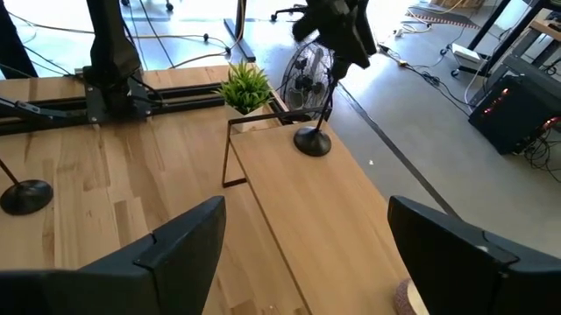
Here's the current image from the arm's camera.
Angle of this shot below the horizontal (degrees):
47 degrees
